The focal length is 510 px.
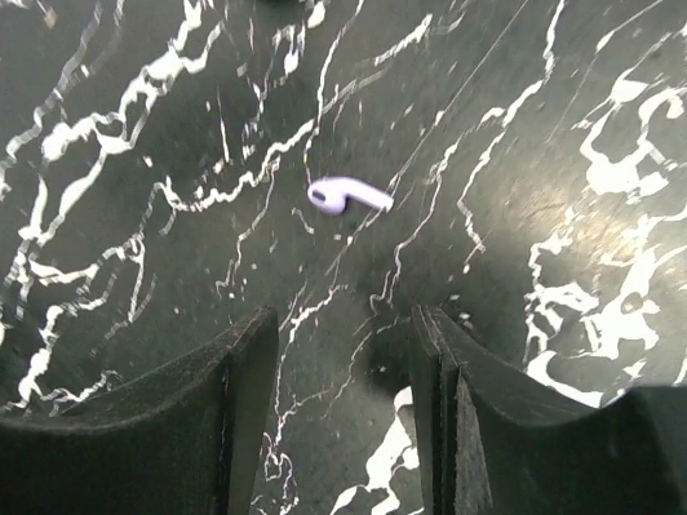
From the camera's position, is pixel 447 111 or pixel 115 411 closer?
pixel 115 411

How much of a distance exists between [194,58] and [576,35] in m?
0.161

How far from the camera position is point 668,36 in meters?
0.167

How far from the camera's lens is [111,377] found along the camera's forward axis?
0.247 metres

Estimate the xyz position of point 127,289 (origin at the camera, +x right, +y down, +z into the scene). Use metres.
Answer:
(-0.102, 0.015, 0.244)

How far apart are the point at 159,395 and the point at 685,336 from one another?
166 mm

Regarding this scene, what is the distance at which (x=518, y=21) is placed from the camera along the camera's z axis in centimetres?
18.4

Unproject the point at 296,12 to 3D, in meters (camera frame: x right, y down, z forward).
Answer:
(-0.020, -0.104, 0.216)

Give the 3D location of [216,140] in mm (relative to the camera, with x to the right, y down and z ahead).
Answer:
(-56, -52, 228)

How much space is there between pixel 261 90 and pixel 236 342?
0.469ft

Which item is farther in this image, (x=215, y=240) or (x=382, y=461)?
(x=215, y=240)

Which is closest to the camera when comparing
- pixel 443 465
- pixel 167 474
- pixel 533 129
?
pixel 167 474

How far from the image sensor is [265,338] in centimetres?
13.4

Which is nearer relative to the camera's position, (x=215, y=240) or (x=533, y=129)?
(x=533, y=129)

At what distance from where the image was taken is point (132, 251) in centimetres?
24.3

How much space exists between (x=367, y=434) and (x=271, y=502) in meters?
0.054

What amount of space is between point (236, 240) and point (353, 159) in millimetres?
62

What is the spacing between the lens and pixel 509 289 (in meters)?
0.184

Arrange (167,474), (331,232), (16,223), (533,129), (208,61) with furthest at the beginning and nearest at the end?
(16,223) > (208,61) > (331,232) > (533,129) > (167,474)

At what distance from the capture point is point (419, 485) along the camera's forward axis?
19.5 cm

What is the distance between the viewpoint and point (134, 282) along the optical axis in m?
0.243

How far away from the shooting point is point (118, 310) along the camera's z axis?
0.806 ft

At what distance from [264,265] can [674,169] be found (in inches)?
6.27
